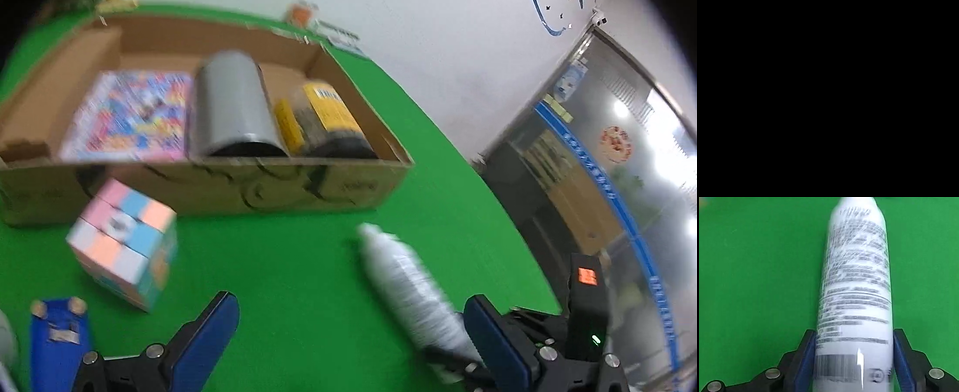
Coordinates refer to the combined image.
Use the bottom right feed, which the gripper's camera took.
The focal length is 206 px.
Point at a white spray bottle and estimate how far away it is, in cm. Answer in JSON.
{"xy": [855, 289], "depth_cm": 11.1}
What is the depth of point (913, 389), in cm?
7.2
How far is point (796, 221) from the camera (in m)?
0.194
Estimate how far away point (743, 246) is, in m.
0.179
